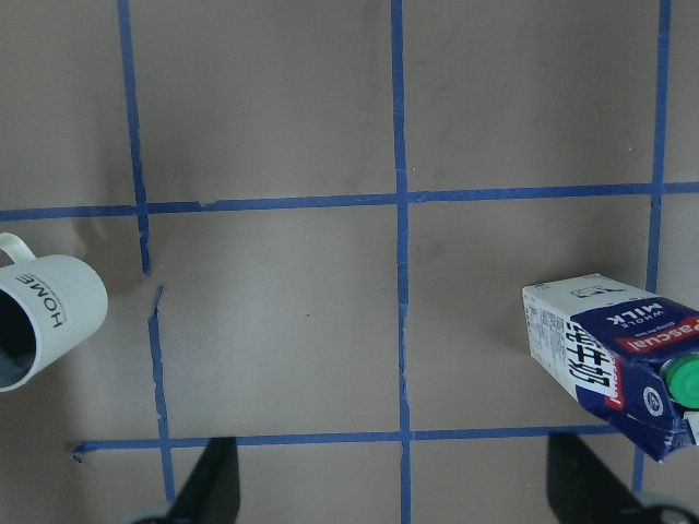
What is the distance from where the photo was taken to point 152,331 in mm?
496

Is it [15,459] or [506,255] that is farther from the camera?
[15,459]

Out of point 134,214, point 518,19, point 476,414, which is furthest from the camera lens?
point 476,414

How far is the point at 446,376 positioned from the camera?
0.502 metres

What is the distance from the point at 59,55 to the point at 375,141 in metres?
0.294

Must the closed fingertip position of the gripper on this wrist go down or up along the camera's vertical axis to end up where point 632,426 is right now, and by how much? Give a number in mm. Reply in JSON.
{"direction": "down", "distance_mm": 47}

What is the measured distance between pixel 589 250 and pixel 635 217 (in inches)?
2.01

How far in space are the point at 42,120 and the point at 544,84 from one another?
45.7 cm

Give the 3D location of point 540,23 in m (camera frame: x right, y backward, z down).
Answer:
(0.166, -0.444, -0.211)

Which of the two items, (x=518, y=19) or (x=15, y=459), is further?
(x=15, y=459)

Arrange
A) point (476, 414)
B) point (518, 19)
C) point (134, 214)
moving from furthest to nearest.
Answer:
point (476, 414), point (134, 214), point (518, 19)

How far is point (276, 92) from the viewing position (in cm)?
45.6

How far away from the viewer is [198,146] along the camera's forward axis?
465 mm

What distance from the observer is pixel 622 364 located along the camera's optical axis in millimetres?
328

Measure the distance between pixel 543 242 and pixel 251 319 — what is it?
0.944 ft

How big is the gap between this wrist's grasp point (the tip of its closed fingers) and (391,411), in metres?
0.361

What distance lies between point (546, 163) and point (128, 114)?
15.14 inches

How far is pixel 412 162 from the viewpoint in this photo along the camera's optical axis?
0.466m

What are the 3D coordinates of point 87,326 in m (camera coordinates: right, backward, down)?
(-0.209, -0.403, 0.050)

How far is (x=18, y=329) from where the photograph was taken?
0.395 m

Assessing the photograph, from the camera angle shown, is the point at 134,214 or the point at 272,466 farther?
the point at 272,466

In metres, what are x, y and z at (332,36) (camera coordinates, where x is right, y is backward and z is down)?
(-0.016, -0.448, -0.201)

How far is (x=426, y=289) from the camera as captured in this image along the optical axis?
1.597 ft

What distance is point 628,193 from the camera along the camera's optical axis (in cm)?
47.0

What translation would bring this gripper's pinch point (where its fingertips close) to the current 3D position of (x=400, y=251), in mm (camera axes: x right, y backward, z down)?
(35, -320, -69)

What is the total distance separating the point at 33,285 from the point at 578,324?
39.5cm

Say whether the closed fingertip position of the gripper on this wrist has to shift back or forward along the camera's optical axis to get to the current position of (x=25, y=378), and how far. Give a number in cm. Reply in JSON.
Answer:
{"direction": "forward", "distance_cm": 19.6}
